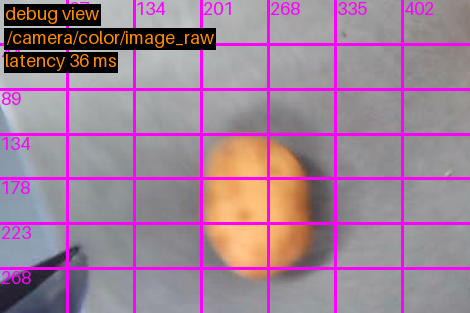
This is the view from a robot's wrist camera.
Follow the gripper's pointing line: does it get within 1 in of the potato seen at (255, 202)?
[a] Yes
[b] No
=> b
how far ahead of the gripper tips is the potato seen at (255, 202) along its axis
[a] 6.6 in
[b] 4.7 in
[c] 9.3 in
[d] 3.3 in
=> a
